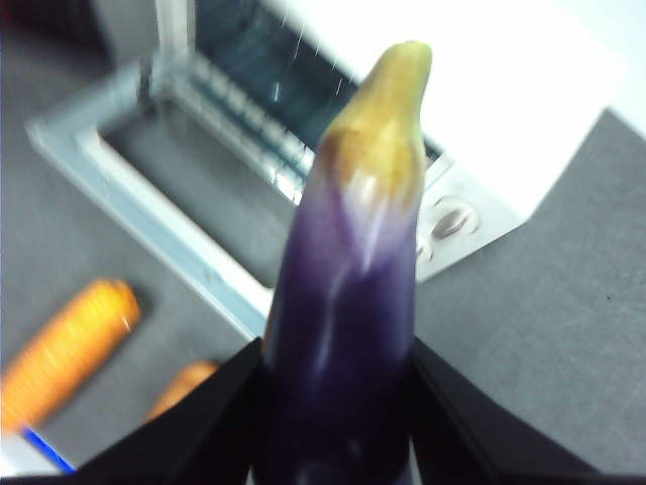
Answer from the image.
point x=500, y=303 camera depth:
52.3 cm
farther from viewpoint the eggplant at x=348, y=293 vs point x=99, y=308:
point x=99, y=308
camera depth of point x=320, y=466:
8.4 cm
